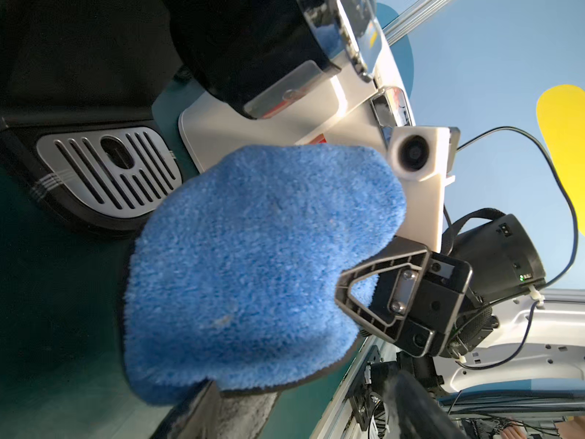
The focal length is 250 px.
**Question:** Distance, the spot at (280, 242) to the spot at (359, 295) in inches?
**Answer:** 2.3 inches.

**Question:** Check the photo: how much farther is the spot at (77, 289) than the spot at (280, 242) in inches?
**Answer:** 3.4 inches.

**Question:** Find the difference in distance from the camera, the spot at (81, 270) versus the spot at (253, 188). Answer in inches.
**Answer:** 3.4 inches.

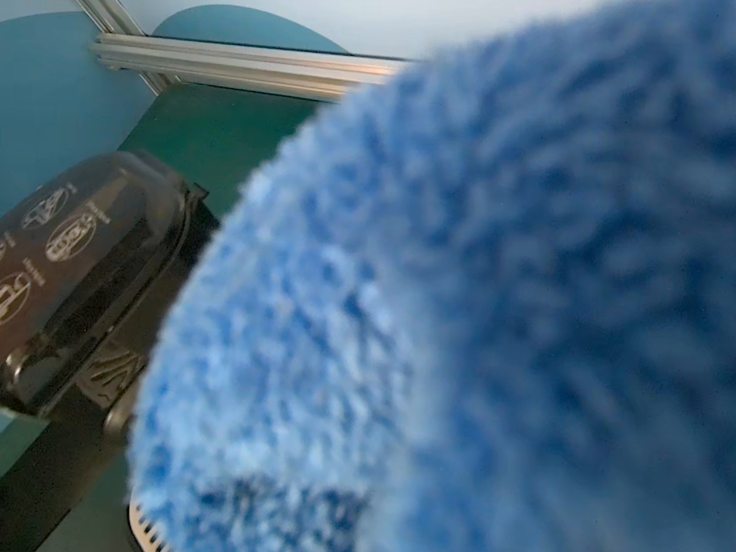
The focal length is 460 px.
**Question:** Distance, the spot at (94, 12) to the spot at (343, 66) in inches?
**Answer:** 15.4 inches.

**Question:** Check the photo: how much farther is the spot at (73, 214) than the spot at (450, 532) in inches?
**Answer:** 6.4 inches.

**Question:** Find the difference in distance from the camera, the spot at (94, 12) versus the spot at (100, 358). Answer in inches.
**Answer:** 16.3 inches.

